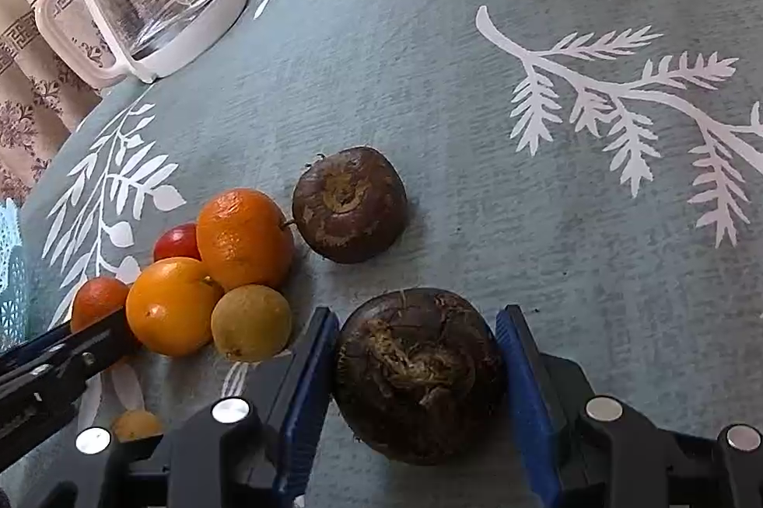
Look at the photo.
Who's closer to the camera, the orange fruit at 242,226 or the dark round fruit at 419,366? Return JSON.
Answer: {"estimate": "dark round fruit"}
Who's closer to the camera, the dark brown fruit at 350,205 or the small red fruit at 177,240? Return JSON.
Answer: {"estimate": "dark brown fruit"}
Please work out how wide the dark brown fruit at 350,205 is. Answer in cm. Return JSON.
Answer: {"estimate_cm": 3.9}
